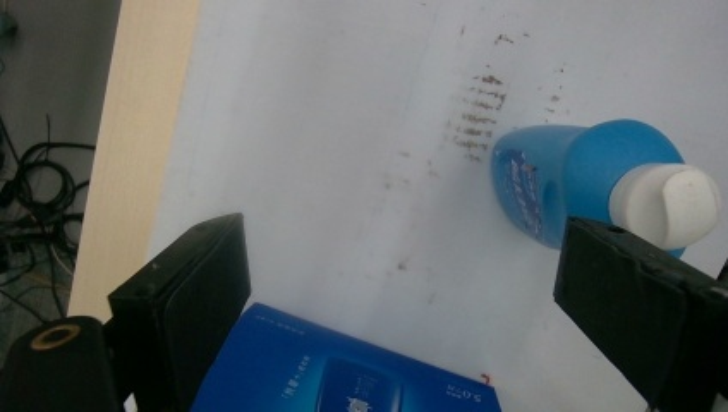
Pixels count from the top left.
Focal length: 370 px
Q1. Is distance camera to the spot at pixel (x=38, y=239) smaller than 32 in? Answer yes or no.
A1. no

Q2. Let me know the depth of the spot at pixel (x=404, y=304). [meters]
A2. 0.352 m

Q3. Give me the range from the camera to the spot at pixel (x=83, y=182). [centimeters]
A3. 113.7 cm

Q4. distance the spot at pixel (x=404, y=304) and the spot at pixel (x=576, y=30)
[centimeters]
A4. 27.6 cm

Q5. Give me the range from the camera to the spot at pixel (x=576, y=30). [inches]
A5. 11.8 in

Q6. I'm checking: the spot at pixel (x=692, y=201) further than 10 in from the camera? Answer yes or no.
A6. no

